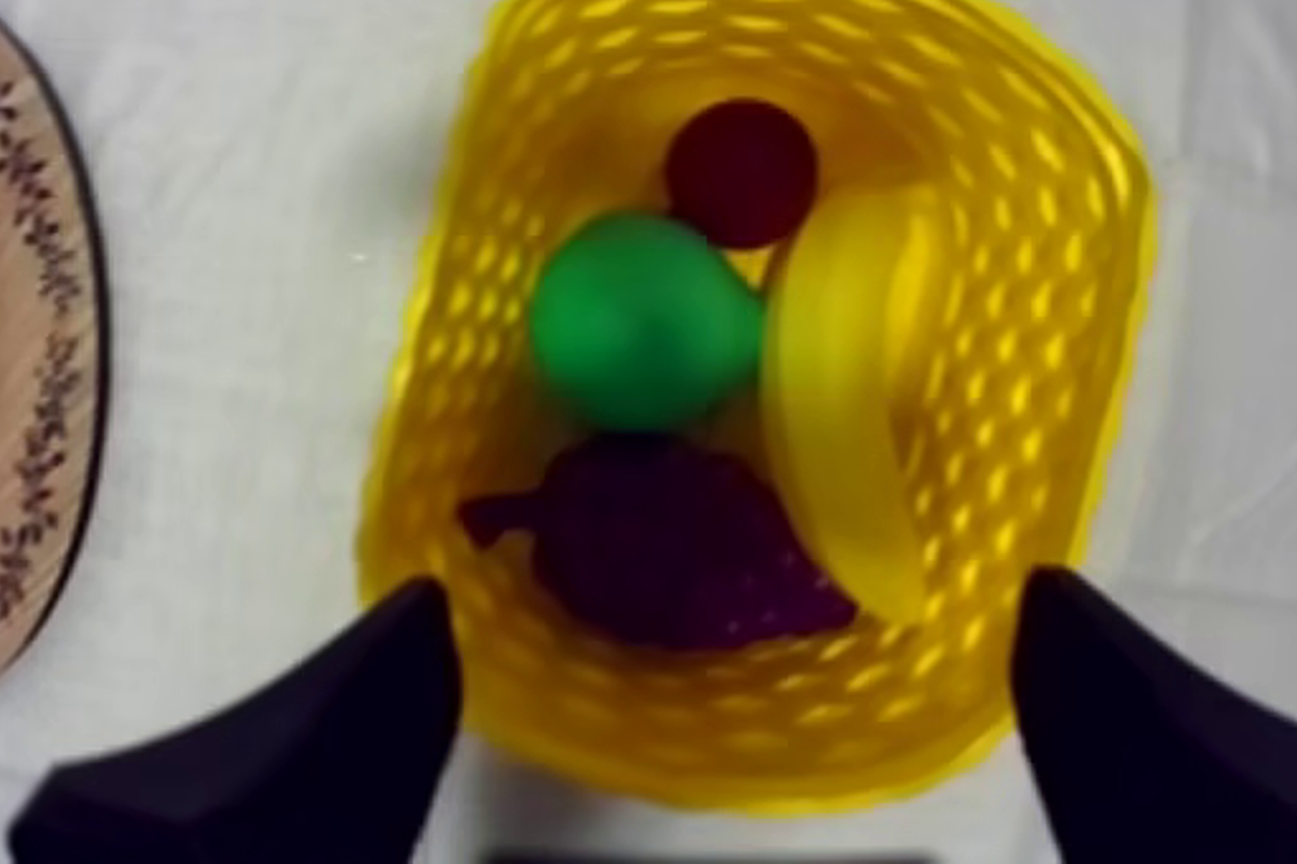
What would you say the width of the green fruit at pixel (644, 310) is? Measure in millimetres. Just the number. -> 60
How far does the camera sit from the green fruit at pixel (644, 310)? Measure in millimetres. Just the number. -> 262
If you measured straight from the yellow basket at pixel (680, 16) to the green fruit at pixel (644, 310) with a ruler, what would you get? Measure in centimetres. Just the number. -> 8.2
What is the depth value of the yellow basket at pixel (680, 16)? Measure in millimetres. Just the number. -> 256
